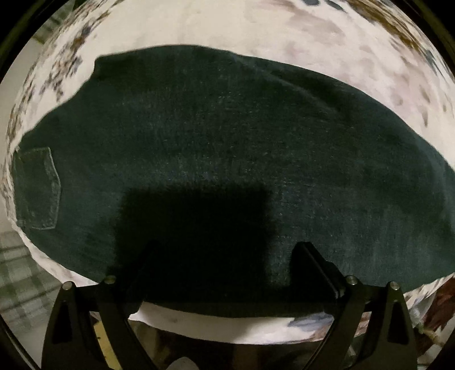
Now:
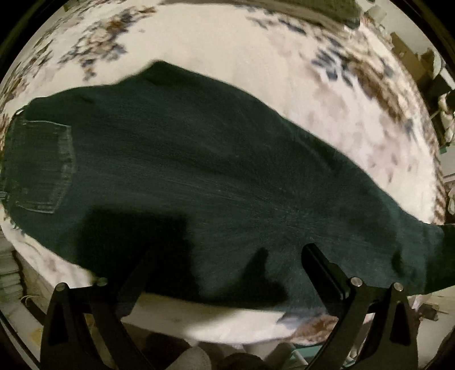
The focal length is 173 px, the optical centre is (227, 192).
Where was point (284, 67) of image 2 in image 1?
[239, 6]
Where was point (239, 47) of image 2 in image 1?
[181, 8]
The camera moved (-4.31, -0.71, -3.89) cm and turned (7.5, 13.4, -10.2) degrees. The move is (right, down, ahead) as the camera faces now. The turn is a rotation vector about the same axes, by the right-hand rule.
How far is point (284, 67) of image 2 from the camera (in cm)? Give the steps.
Same point in image 1: (239, 6)
Lens distortion: too large to triangulate
Depth by eye ≈ 13.4 cm
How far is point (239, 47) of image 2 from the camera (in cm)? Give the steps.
Same point in image 1: (181, 8)
Lens distortion: too large to triangulate
Depth by eye ≈ 13.0 cm
